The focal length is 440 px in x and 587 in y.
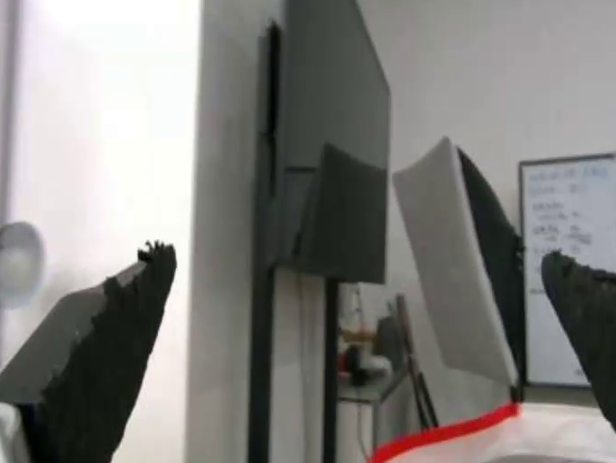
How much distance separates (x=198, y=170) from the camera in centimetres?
89.6

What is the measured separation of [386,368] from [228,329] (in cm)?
147.4

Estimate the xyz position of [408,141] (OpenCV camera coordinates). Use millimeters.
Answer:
(695, -463, 3033)

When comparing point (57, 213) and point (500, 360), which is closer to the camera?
point (57, 213)

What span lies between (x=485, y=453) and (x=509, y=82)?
288.0cm

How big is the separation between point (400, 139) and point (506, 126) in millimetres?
684

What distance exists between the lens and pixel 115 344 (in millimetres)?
91

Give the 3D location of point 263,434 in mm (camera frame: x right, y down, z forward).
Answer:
(-95, 329, 929)

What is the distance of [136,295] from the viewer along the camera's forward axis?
0.329 ft

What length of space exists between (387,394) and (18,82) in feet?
5.686

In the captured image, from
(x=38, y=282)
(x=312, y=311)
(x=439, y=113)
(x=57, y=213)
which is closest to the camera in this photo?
(x=38, y=282)

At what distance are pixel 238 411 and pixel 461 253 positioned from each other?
968mm

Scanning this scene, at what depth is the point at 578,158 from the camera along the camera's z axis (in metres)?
2.431

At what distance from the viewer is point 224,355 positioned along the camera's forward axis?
97.7 cm

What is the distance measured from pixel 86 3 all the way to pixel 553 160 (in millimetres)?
2394

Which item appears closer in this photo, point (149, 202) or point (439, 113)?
point (149, 202)

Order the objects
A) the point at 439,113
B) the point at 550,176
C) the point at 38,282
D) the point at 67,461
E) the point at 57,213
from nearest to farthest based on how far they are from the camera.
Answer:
the point at 67,461, the point at 38,282, the point at 57,213, the point at 550,176, the point at 439,113

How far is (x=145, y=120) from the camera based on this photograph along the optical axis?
93.9 cm

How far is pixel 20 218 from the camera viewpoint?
1065mm

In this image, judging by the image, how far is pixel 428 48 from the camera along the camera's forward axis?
3.034 m

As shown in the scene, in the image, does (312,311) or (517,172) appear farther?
(517,172)

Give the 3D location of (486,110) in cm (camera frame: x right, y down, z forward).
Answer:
(116.3, -59.0, 284.0)

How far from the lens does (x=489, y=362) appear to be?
166.4cm
